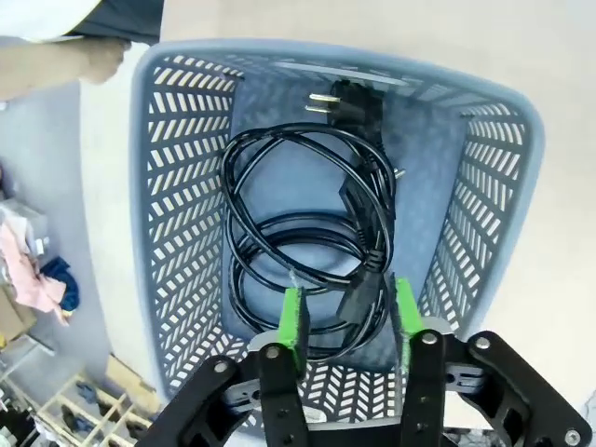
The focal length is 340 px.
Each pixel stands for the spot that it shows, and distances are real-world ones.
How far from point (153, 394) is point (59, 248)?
4.226ft

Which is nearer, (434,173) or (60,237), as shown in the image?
(434,173)

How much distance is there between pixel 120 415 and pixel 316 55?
3.063 meters

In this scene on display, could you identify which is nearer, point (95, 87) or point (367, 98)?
point (367, 98)

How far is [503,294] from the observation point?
0.941 feet

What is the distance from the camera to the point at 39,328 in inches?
95.28

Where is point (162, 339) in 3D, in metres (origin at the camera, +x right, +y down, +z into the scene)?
(-0.116, 0.094, 0.260)

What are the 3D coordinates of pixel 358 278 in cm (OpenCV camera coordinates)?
(4.4, 3.7, 24.5)

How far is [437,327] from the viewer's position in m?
0.110

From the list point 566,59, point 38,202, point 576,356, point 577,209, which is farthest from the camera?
point 38,202

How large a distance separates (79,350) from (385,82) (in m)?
3.072

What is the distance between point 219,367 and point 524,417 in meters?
0.093

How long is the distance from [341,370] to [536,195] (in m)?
0.265

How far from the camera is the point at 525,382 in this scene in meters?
0.074

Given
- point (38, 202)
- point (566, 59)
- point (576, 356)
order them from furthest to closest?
point (38, 202)
point (576, 356)
point (566, 59)

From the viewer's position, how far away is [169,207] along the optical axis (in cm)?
23.2

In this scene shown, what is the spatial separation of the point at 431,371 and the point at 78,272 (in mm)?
2327

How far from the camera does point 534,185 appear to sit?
13.7cm

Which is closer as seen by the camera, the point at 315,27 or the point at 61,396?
the point at 315,27

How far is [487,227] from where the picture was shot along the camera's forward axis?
17.7 centimetres

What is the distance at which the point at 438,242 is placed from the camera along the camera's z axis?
280mm

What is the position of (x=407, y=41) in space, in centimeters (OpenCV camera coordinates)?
(8.7, -15.0, 23.3)

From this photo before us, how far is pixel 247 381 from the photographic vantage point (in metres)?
0.098
